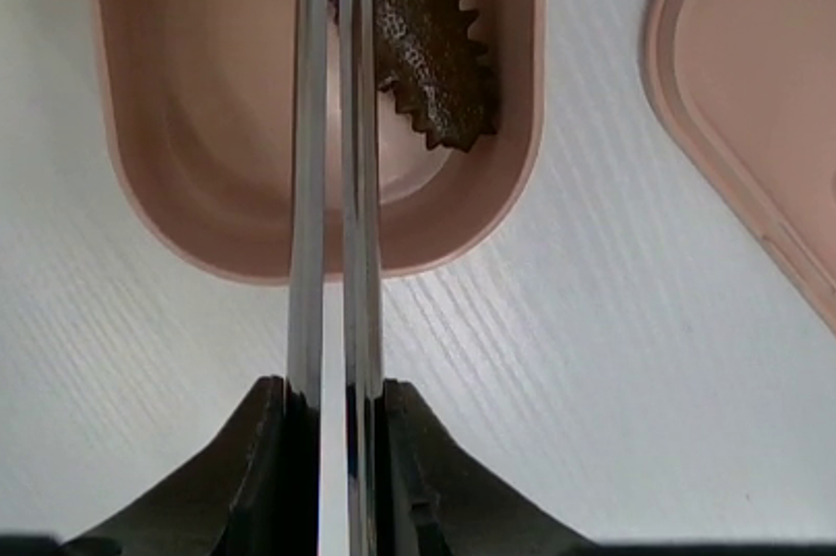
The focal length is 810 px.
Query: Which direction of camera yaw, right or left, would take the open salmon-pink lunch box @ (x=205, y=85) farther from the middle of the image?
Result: Right.
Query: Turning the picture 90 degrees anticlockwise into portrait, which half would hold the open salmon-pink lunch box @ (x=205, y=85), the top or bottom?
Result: Bottom.
